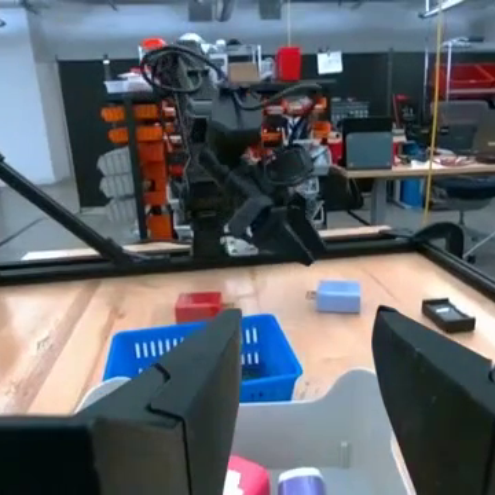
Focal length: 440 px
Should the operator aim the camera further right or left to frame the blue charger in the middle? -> right
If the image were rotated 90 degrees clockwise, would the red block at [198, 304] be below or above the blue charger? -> above
